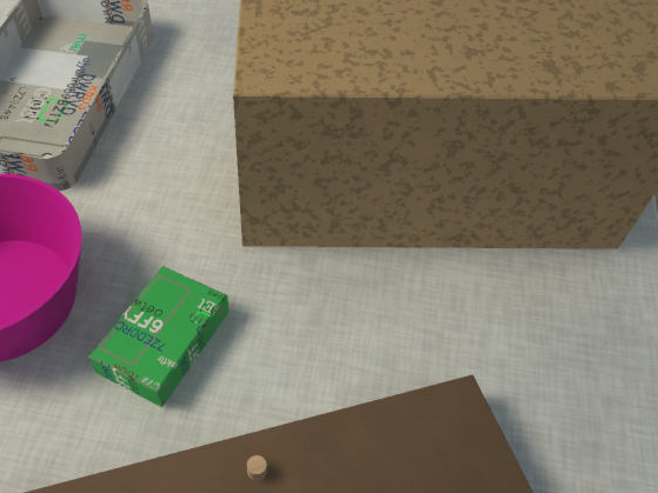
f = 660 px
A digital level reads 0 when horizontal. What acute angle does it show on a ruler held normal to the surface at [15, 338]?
17 degrees
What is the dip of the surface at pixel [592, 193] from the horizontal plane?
90 degrees
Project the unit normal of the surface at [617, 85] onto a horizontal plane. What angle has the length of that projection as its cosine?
90 degrees
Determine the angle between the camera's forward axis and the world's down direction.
40 degrees
